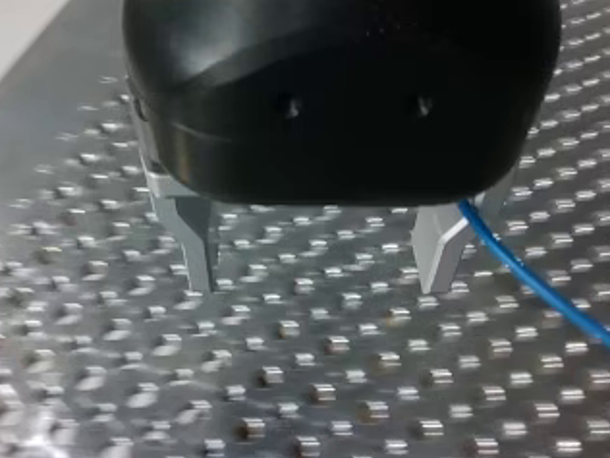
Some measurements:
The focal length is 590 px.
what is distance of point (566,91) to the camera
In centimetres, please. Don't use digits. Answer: thirty-two centimetres
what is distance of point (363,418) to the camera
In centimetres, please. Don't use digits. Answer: twenty-one centimetres
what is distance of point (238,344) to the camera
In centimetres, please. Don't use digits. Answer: twenty-two centimetres
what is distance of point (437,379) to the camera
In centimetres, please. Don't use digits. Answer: twenty-two centimetres
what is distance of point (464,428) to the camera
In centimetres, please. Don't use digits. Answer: twenty-one centimetres
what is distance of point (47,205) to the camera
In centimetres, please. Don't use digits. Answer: twenty-five centimetres
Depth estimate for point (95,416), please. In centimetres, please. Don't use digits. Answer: twenty centimetres
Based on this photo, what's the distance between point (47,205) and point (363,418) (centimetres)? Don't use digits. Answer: sixteen centimetres
